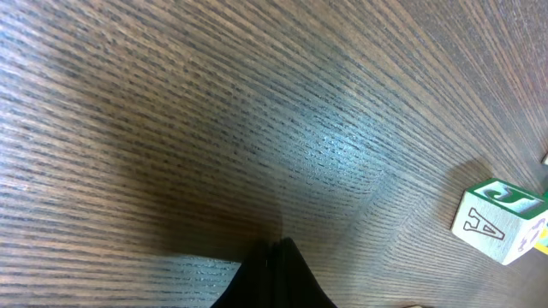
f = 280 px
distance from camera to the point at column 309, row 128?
8.6 cm.
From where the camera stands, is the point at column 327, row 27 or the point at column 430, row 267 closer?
The point at column 327, row 27.
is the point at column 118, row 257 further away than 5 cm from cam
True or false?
True.
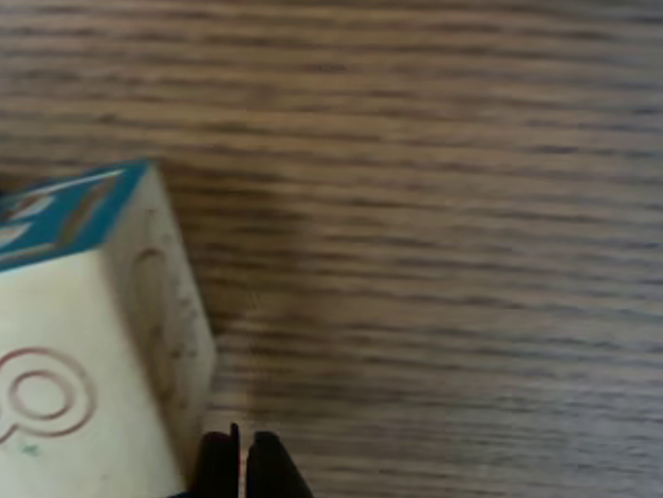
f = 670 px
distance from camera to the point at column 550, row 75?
8.7 cm.
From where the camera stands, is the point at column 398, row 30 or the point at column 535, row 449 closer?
The point at column 398, row 30.
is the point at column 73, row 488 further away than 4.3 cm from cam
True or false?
True.
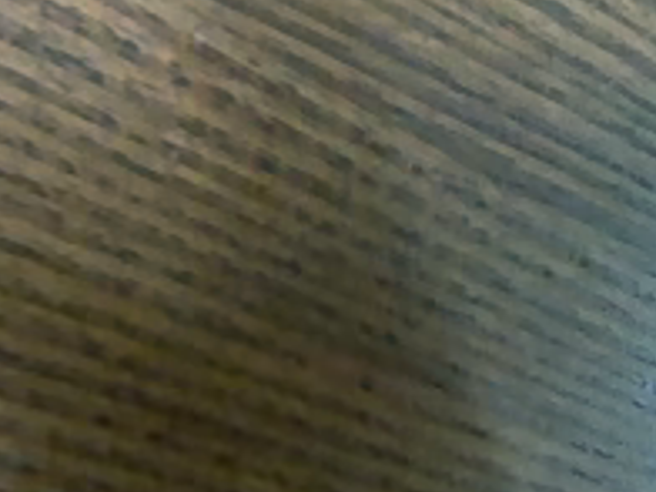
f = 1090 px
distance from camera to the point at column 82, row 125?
6.8 cm.
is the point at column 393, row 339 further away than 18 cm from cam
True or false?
False.
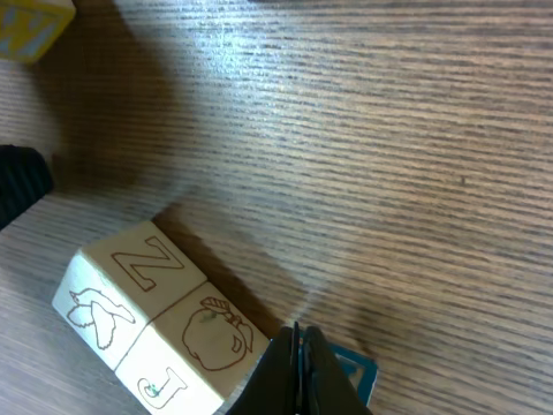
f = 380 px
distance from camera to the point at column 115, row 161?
13.6 cm.
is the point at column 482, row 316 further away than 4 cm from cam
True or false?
True.
